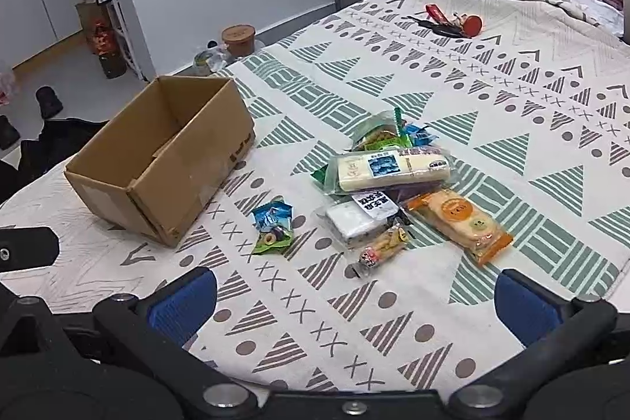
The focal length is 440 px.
Input: Toward which side of the image, left or right, must the orange cracker pack at pixel (464, 226) move to be horizontally centred? Answer in JSON.
Output: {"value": "left"}
Input: Tell me the move, in the camera's own directions (left/right, up/down, forward/back), that brings the long white packet at pixel (392, 171) to where the orange cracker pack at pixel (464, 226) is. Answer in meters. Use signs: + is right and down and forward. Answer in JSON.
Output: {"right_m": 0.065, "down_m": 0.051, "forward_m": -0.038}
Input: Is the orange cracker pack at pixel (464, 226) narrow enough to fit in a gripper that opens to 0.02 meters? Answer in JSON.
Output: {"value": false}
